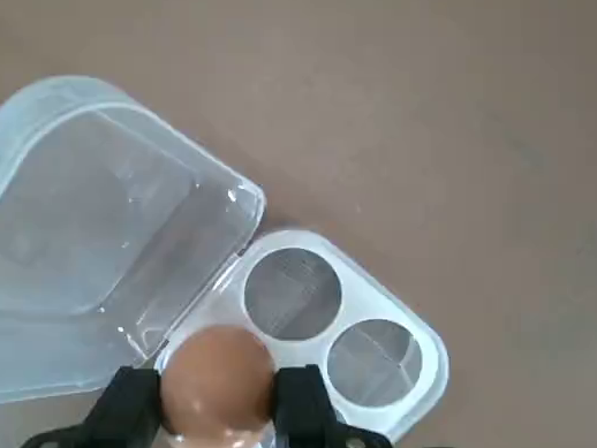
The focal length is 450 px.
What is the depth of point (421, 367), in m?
0.190
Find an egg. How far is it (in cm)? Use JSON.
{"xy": [219, 372], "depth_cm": 13.1}
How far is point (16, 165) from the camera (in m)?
0.095
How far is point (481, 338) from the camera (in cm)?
21.7
